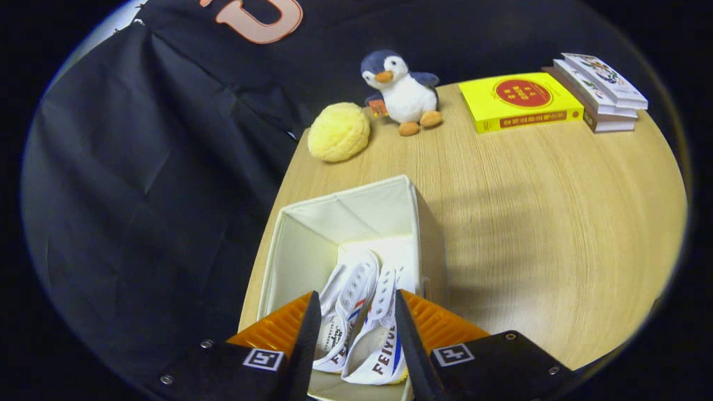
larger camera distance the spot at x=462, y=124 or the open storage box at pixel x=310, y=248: spot at x=462, y=124
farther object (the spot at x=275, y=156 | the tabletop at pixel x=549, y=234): spot at x=275, y=156
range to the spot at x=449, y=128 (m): 0.457
